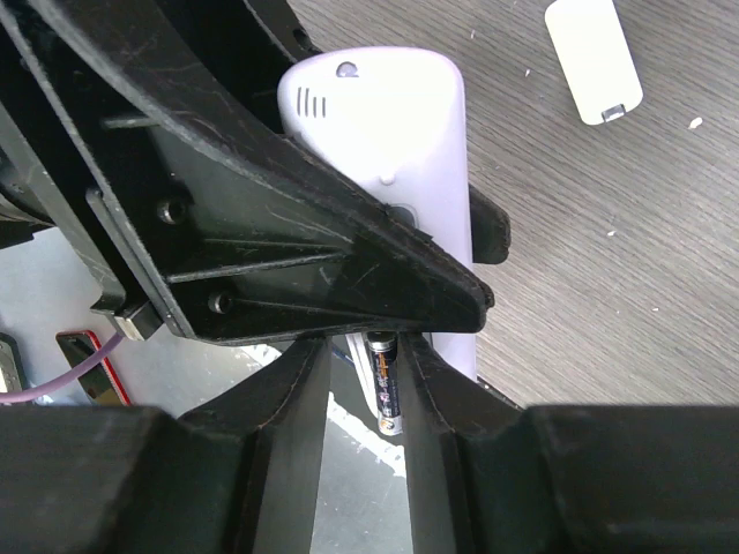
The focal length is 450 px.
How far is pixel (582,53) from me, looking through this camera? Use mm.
209 mm

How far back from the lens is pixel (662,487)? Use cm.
3.1 cm

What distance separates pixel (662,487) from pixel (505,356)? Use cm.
27.4 cm

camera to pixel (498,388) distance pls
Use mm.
306 mm

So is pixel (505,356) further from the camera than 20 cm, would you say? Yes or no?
Yes

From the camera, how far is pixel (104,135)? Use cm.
9.5 cm

